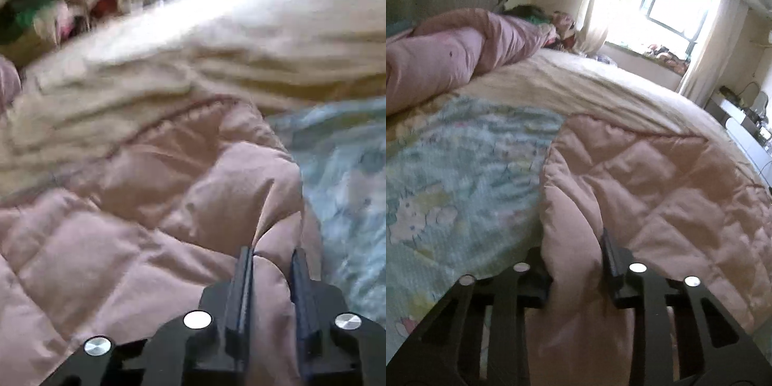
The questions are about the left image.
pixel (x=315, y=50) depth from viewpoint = 42.3 cm.
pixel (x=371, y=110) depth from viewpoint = 27.8 cm.
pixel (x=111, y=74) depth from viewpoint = 72.1 cm.
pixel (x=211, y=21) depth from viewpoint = 75.6 cm.
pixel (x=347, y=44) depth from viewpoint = 41.0 cm.
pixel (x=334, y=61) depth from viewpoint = 37.7 cm.
